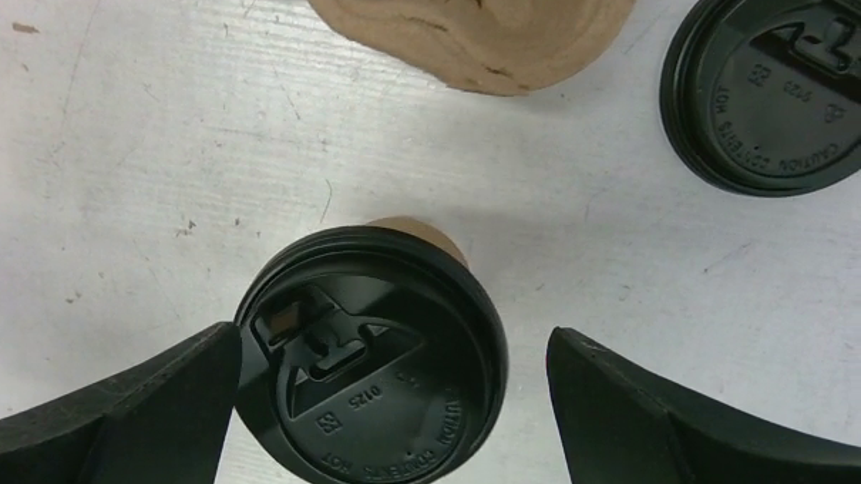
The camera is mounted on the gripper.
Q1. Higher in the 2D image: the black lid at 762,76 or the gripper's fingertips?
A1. the black lid at 762,76

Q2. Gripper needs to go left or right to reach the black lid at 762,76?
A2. right

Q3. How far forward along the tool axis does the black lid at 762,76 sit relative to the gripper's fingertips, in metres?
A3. approximately 0.10 metres

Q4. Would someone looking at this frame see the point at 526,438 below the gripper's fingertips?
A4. yes

